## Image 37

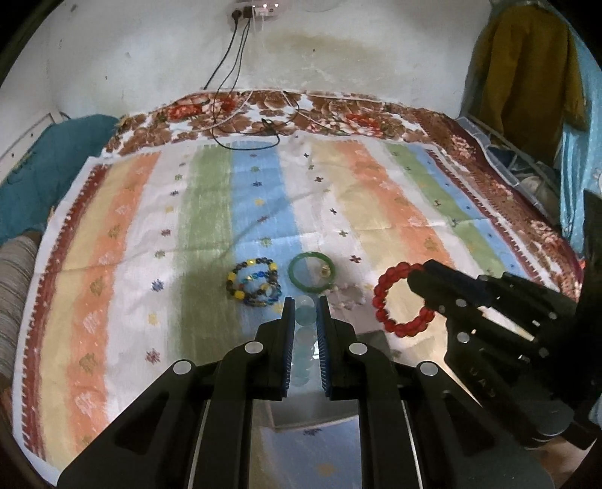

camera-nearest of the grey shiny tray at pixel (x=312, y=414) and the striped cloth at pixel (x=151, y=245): grey shiny tray
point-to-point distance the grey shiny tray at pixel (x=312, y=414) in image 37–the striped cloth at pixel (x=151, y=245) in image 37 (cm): 37.1
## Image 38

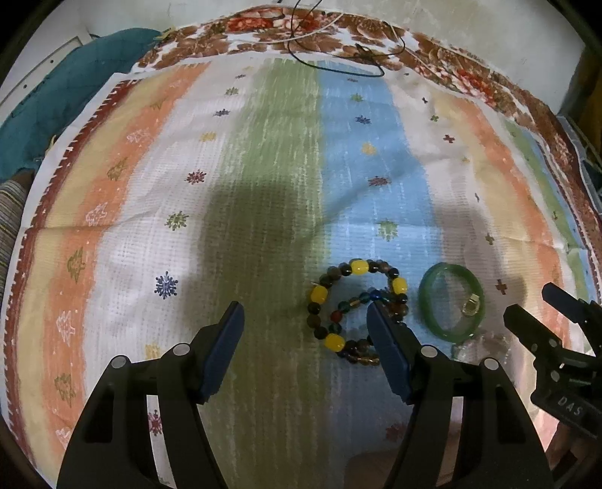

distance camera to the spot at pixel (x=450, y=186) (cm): 22.5
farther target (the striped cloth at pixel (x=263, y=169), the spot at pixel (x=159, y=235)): striped cloth at pixel (x=263, y=169)
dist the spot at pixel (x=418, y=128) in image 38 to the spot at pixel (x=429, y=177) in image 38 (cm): 11.4
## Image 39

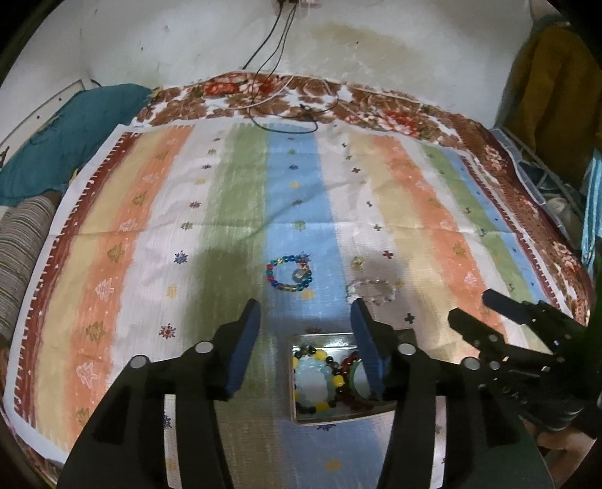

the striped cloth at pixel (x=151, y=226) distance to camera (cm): 33.4
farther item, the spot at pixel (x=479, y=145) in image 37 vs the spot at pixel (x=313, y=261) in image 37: spot at pixel (x=479, y=145) in image 37
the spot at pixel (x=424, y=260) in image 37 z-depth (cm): 40.9
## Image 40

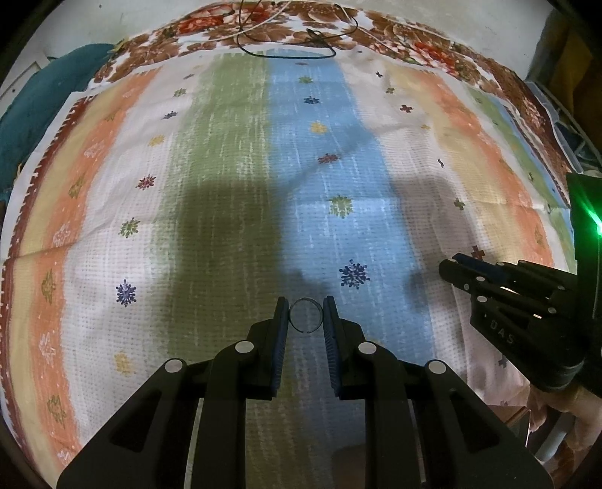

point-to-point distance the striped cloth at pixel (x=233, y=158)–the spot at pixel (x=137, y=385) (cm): 21.7
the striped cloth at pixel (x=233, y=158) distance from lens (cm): 20.6
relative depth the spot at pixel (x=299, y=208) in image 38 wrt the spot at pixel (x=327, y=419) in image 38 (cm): 7.2
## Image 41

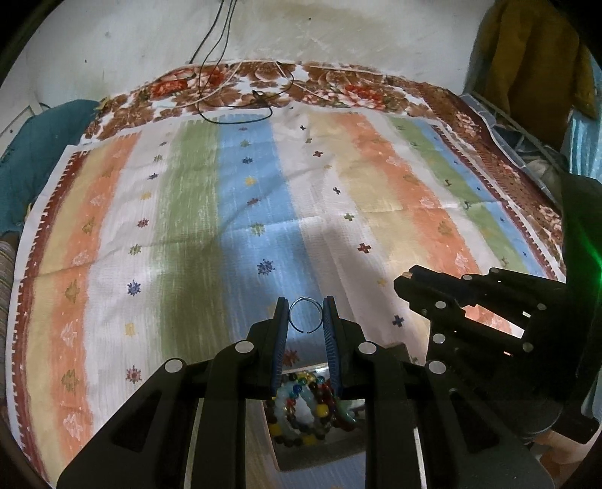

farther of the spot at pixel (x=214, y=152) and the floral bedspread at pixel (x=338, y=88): floral bedspread at pixel (x=338, y=88)
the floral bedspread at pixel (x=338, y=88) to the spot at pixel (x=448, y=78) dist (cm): 72.6
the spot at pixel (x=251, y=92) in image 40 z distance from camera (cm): 25.5
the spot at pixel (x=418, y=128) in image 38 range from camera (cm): 28.0
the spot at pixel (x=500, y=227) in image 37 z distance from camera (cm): 54.4
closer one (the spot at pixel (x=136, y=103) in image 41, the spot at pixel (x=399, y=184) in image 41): spot at pixel (x=399, y=184) in image 41
